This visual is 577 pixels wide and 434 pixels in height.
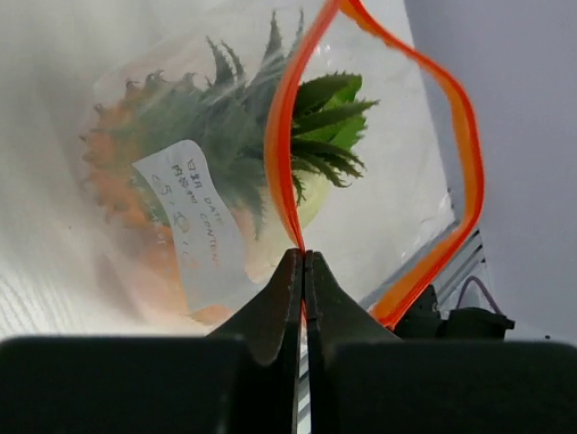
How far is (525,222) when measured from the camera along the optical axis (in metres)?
0.756

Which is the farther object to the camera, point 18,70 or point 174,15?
point 174,15

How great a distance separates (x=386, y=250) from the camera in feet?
1.984

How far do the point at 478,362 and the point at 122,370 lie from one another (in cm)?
2.6

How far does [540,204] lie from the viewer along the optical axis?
2.387 ft

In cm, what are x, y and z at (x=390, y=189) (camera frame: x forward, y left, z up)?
(61.9, -14.5, 3.9)

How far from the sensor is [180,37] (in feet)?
1.283

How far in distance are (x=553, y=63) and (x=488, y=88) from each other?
10.3 centimetres

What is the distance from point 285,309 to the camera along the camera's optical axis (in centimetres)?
9.3

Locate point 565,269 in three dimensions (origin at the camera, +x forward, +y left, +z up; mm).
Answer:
(739, -478, -91)

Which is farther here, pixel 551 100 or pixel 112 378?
pixel 551 100

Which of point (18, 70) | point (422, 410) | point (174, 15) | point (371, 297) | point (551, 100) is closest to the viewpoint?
point (422, 410)

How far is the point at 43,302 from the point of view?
0.314 metres

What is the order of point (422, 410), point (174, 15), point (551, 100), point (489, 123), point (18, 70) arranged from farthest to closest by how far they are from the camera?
point (489, 123), point (551, 100), point (174, 15), point (18, 70), point (422, 410)

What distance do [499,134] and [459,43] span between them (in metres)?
0.168

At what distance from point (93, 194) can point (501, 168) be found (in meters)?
0.664

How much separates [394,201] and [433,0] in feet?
1.214

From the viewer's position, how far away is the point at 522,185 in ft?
2.413

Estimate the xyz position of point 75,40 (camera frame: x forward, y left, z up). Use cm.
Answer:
(33.3, 15.8, 13.2)

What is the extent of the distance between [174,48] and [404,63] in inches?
15.60

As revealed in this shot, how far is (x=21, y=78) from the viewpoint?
1.011ft

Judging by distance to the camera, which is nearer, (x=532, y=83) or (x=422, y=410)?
(x=422, y=410)

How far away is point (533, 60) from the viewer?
65.6 centimetres
